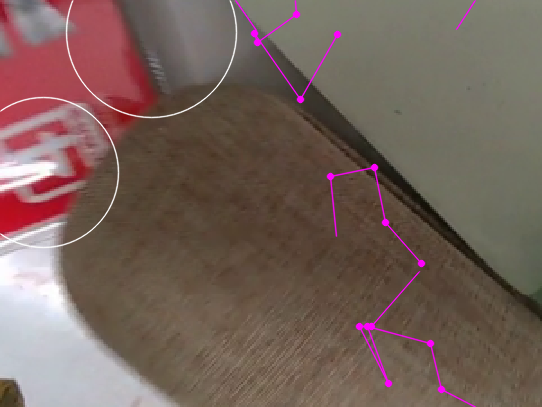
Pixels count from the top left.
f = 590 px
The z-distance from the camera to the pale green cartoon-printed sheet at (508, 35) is 10.9 cm.
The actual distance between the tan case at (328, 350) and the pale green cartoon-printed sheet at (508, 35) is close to 6.9 cm.
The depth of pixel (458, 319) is 10.9 cm.
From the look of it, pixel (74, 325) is 14.6 cm from the camera.
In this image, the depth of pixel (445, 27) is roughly 11.0 cm.
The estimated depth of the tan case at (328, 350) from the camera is 10.8 cm.
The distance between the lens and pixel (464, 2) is 10.8 cm.
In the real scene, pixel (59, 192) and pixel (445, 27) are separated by 8.7 cm, point to point.
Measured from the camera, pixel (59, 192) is 13.1 cm away.
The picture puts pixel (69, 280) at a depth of 11.4 cm.
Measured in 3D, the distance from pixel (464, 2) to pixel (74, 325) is 11.4 cm.
